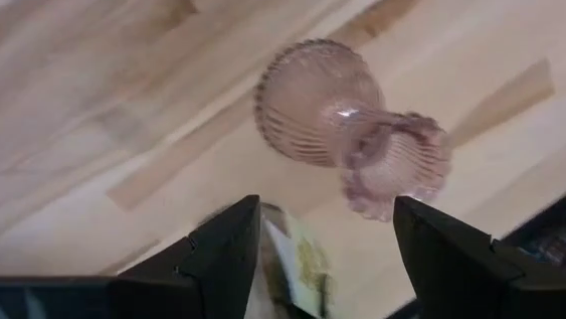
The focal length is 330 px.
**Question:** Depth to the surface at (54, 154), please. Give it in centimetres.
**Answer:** I'd estimate 16.9 centimetres.

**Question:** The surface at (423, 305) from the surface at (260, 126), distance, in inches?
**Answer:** Close to 4.8 inches.

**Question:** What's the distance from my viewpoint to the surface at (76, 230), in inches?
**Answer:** The depth is 7.6 inches.

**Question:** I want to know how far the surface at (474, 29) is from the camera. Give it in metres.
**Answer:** It's 0.170 metres away.

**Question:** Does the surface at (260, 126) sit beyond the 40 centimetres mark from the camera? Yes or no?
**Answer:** No

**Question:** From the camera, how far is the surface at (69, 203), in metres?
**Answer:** Maybe 0.185 metres.

